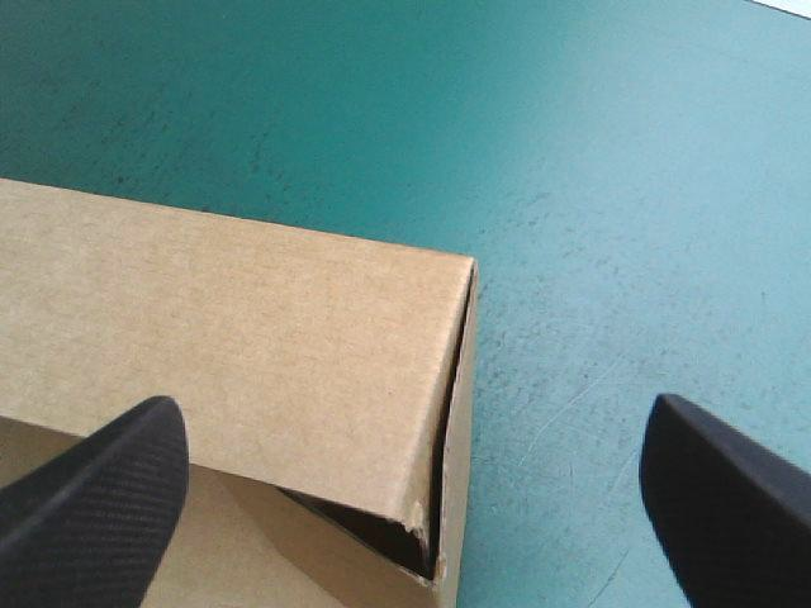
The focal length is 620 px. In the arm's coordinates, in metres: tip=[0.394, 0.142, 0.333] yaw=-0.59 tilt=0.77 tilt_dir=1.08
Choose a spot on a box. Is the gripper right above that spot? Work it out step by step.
Box: at (254, 329)
Where the gripper would land: (422, 463)
Gap right in the image ≈ -0.052 m
Gap up in the image ≈ 0.040 m
Image right, in the arm's axes = (cos(yaw), sin(yaw)) = (cos(-0.59), sin(-0.59)) = (0.831, -0.556)
Image up, in the arm's axes = (-sin(yaw), cos(yaw)) = (0.556, 0.831)
Move = gap right * image right + gap up * image up = -0.052 * (0.831, -0.556) + 0.040 * (0.556, 0.831) = (-0.021, 0.062) m
New position = tip + move = (0.394, 0.142) + (-0.021, 0.062) = (0.373, 0.204) m
Length of the move = sqrt((-0.021)^2 + 0.062^2) = 0.065 m
Lined up (within 0.02 m)? 0.065 >= 0.02, so no
